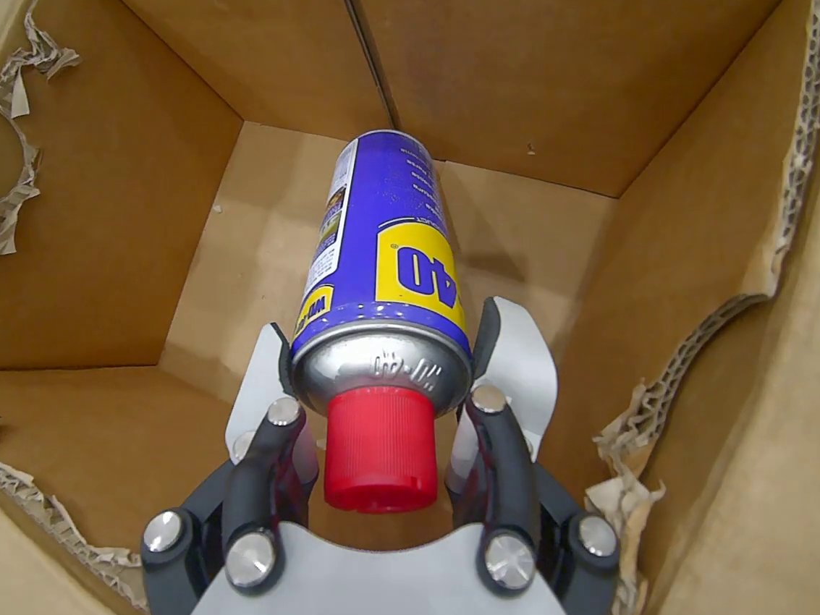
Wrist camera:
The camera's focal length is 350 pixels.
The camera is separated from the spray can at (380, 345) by 0.098 m.
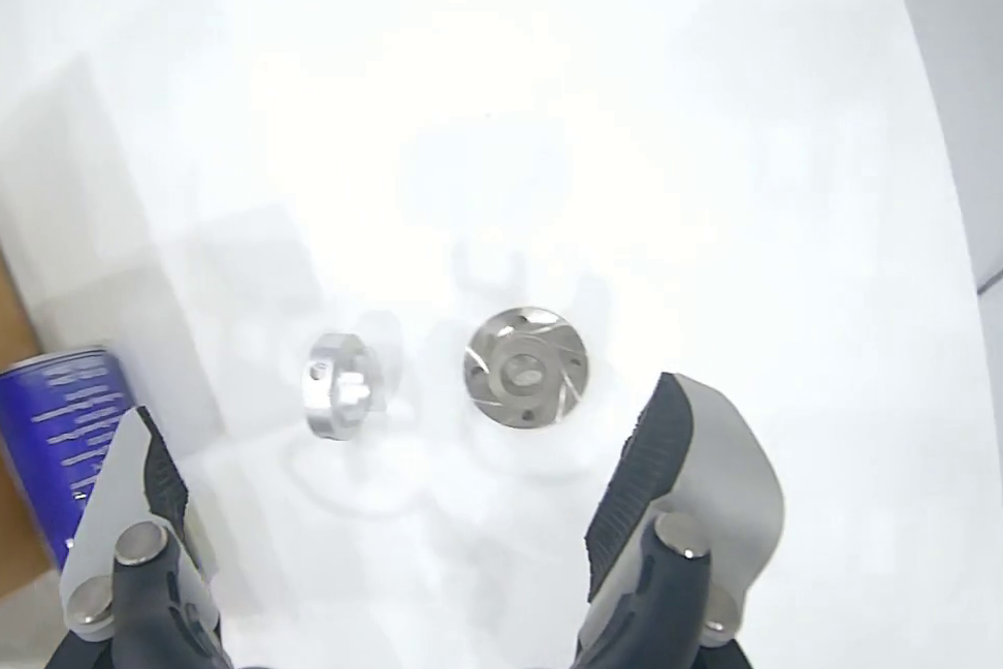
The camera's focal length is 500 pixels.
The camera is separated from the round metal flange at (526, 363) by 0.235 m.
